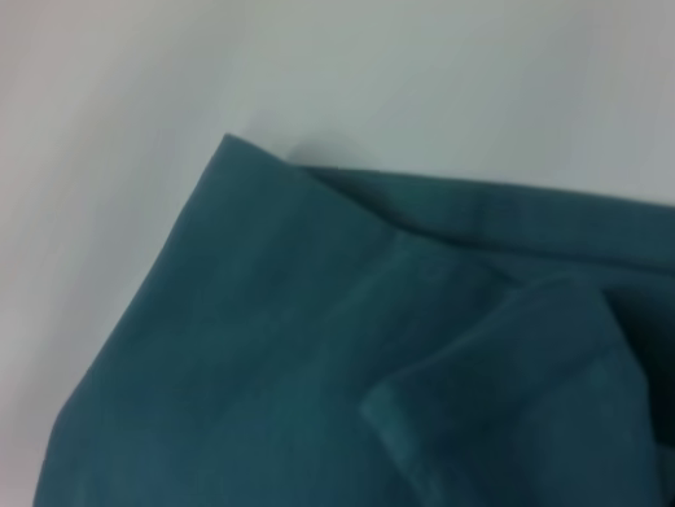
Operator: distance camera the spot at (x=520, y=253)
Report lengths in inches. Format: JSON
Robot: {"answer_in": 10.0}
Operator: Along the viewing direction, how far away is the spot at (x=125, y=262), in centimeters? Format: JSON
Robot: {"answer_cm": 37.4}
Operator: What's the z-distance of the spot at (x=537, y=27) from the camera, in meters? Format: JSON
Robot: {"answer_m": 0.288}
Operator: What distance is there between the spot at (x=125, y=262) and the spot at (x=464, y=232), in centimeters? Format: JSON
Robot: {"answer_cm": 18.0}
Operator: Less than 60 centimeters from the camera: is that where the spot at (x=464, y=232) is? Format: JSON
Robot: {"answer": true}
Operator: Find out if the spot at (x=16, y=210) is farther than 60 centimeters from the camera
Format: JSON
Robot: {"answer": false}
